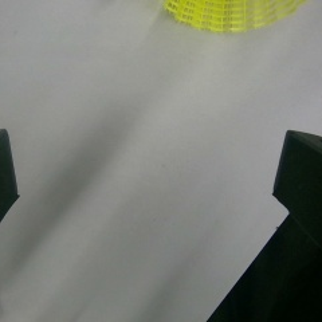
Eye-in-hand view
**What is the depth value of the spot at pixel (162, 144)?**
0.170 meters from the camera.

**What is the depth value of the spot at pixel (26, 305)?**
0.162 meters from the camera.

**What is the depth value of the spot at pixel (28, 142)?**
0.144 meters from the camera.

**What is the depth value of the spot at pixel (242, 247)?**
0.207 meters from the camera.

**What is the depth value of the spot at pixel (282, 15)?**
0.174 meters from the camera.

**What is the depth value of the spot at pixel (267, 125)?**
0.192 meters from the camera.

